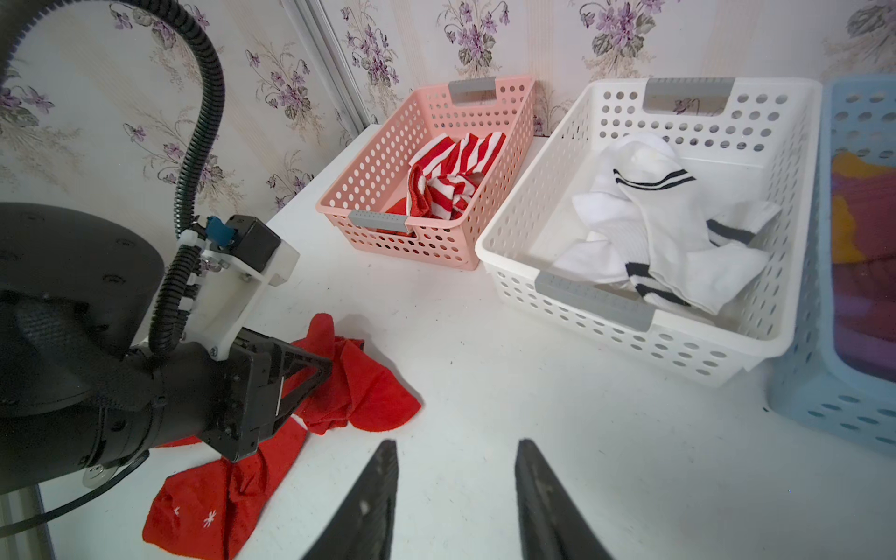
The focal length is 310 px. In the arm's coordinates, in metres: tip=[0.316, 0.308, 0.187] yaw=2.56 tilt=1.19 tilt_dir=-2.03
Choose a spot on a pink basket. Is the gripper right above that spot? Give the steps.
Pink basket: at (365, 191)
Spot straight below the gripper: (519, 521)
Gap right in the picture ≈ -0.173 m
Gap up in the picture ≈ 0.366 m
Picture right, in the arm's axes = (cos(yaw), sin(yaw)) = (cos(2.56), sin(2.56)) = (-0.836, 0.549)
Picture up, in the arm's axes = (-sin(yaw), cos(yaw)) = (-0.549, -0.836)
Move = gap right × picture right + gap up × picture up = -0.173 × (-0.836, 0.549) + 0.366 × (-0.549, -0.836) = (-0.056, -0.401) m
Target = tip + move = (0.316, 0.308) + (-0.056, -0.401) = (0.260, -0.093) m
Length of the move = √((-0.056)² + (-0.401)²) = 0.405 m
Lined up (within 0.02 m)? 0.405 ≥ 0.02, so no
